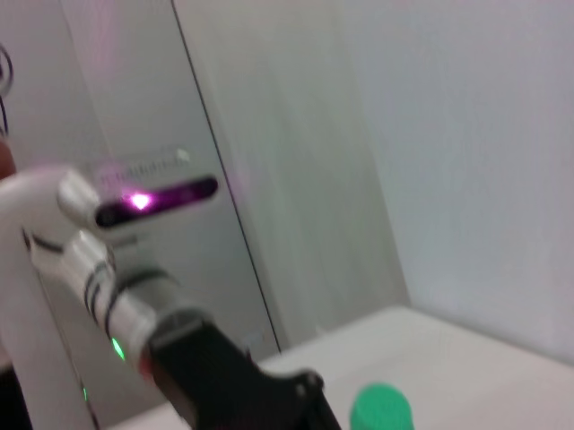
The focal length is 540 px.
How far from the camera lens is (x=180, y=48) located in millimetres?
1713

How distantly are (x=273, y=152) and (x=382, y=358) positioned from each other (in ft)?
2.40

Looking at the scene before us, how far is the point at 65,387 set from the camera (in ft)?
5.47

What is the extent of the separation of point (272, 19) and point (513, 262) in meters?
0.74

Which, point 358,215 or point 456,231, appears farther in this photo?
point 358,215

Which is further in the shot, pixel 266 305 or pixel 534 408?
pixel 266 305

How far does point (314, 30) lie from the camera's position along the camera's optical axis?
972 millimetres

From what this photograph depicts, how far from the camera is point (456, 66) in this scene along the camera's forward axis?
60.3 cm

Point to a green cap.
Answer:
(381,408)

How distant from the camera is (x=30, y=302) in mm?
1625

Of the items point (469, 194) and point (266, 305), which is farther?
point (266, 305)

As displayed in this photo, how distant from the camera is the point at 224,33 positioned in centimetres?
138.9

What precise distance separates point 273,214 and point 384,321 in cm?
68.7

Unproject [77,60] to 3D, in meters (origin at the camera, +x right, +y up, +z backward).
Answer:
(-0.644, 0.468, -1.639)

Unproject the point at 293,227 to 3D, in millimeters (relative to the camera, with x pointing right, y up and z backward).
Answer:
(2, -28, -1355)

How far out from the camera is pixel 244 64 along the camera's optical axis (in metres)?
1.33

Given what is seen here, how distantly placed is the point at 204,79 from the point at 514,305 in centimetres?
126.6

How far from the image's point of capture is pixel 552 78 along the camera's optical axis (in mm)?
501
